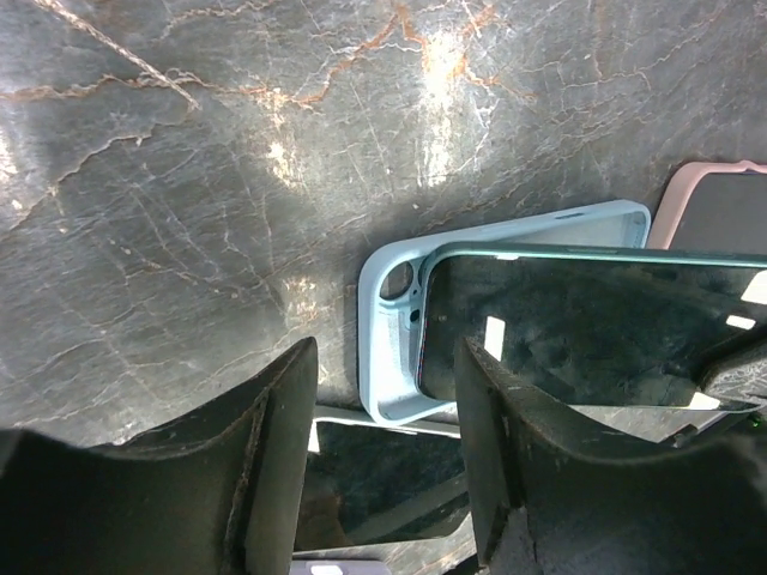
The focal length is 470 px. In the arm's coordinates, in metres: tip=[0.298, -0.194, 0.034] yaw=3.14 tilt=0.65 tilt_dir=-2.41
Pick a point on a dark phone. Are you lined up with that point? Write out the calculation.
Dark phone: at (605, 332)
Where the gripper would land if lowered vertically: (354, 317)
Error right in the image ≈ 0.080 m
Error up in the image ≈ -0.008 m
Image right, in the arm's axes = (cos(yaw), sin(yaw)) = (cos(3.14), sin(3.14)) = (-1.000, 0.002)
Image up, in the arm's axes = (-sin(yaw), cos(yaw)) = (-0.002, -1.000)
Move = error right · image right + error up · image up = 0.080 · (-1.000, 0.002) + (-0.008) · (-0.002, -1.000) = (-0.080, 0.008) m
New position = tip + move = (0.298, -0.194) + (-0.080, 0.008) = (0.218, -0.186) m
Distance to move = √((-0.080)² + 0.008²) = 0.080 m
Lined up (within 0.02 m)? 0.080 ≥ 0.02, so no
